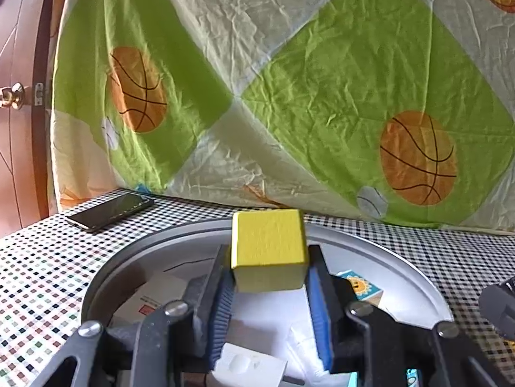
Input: Is the yellow block located at <267, 256> a place that the round metal tray located at <396, 258> reaches by moving closer to the camera or farther from the camera?
Output: closer
Input: Does the yellow block located at <267, 256> measure wider than 10 mm? True or false?
Output: true
Input: Given the round metal tray located at <396, 258>, is the yellow block located at <267, 256> left or right of it in the image?
Output: left
